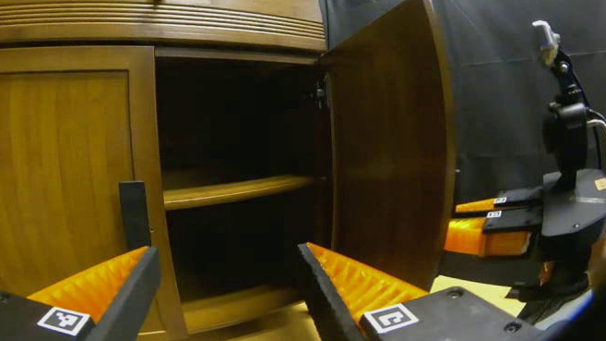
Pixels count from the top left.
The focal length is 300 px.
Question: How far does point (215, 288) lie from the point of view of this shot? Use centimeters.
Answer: 63.6 cm

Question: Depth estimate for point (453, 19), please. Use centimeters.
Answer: 91.1 cm

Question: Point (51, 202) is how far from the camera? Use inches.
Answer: 10.3 in

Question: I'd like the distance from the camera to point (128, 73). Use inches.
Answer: 11.5 in

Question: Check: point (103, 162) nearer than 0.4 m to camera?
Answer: Yes

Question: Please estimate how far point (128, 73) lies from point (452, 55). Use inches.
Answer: 42.9 in

